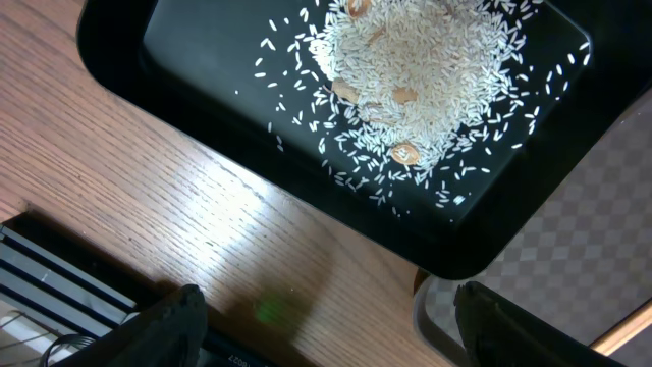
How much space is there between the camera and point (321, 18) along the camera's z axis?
0.202 meters

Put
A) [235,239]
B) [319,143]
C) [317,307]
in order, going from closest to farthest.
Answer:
[319,143] → [235,239] → [317,307]

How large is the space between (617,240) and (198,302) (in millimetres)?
305

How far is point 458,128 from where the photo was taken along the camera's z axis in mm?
224

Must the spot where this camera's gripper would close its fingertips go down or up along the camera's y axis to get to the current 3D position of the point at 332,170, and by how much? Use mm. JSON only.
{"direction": "up", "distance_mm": 43}

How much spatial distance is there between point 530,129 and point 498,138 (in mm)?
22

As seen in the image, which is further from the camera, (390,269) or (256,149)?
(390,269)

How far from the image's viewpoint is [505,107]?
0.723 feet

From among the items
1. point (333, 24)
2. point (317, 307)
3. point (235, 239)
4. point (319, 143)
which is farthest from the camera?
point (317, 307)

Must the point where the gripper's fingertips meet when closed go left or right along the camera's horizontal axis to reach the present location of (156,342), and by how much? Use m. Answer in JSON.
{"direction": "left", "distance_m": 0.035}

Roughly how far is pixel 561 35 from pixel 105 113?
0.990 ft

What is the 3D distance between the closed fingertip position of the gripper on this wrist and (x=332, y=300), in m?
0.186

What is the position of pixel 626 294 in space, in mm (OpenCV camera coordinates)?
(243, 90, 267)

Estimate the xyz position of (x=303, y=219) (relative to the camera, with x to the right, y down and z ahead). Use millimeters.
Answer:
(-19, 26, 248)

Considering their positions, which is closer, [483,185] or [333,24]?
[333,24]

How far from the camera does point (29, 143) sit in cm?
22.7

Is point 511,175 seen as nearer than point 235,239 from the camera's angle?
Yes

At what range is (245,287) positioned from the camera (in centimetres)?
26.6

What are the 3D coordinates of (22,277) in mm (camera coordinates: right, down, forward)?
(-220, 67, 236)

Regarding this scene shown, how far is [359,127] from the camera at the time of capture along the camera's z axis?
0.730ft

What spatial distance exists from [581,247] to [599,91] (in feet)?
0.397

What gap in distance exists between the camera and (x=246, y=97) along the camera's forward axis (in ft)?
0.710

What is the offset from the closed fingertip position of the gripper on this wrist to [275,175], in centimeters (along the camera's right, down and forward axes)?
(-3.2, -3.9, 11.1)

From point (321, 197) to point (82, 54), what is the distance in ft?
0.495

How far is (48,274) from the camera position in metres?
0.236

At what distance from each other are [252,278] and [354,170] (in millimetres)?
120

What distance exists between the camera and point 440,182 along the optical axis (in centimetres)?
23.7
